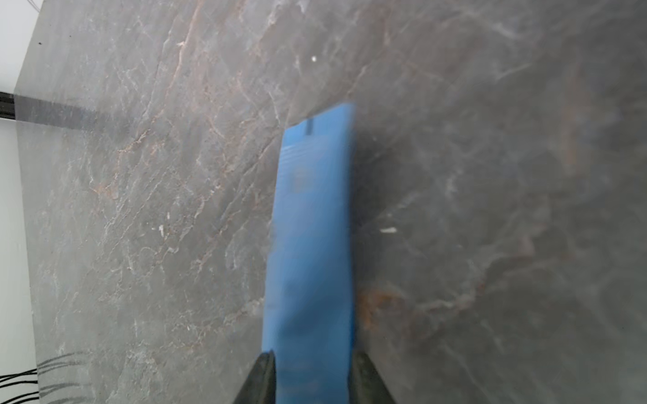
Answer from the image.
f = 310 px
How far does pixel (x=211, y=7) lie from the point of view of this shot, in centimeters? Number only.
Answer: 16.5
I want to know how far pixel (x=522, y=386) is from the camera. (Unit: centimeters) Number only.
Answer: 8.7
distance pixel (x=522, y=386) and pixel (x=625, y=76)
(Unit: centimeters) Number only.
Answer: 7.8
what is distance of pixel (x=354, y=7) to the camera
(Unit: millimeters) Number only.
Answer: 115
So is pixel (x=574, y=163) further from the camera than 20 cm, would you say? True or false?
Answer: false
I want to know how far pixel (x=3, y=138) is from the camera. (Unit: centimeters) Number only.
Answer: 48.6
